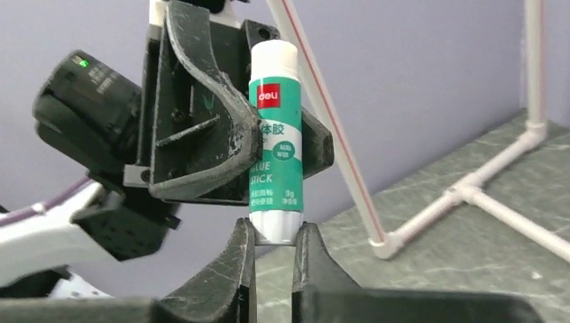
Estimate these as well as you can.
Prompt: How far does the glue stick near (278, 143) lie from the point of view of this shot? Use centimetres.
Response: Roughly 13.5 centimetres.

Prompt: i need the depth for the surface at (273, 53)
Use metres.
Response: Roughly 0.144 metres.

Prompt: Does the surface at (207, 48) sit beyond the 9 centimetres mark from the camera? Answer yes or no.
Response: Yes.

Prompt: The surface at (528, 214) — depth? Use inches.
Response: Roughly 25.0 inches.

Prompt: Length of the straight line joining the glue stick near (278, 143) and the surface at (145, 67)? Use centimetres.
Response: Roughly 11.0 centimetres.

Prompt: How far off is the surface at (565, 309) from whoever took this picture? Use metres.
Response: Roughly 0.501 metres.

